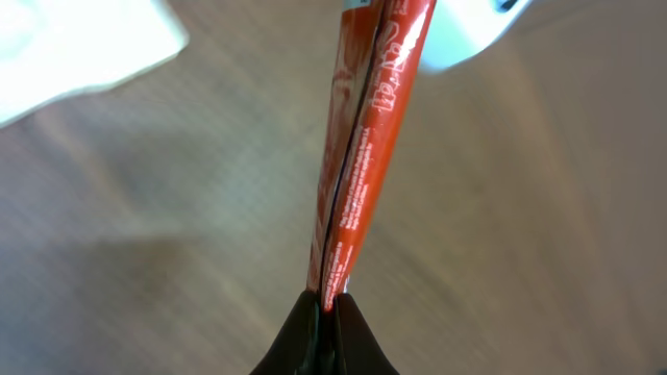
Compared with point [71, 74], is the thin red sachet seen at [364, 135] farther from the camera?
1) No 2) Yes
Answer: 1
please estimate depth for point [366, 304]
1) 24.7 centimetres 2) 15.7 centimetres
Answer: 1
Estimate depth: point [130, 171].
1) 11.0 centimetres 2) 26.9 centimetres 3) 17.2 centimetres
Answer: 3
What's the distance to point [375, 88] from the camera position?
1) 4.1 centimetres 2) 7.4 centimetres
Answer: 2
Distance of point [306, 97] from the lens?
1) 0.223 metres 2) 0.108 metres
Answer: 1
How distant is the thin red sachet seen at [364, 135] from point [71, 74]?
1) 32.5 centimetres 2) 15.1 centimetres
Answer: 2
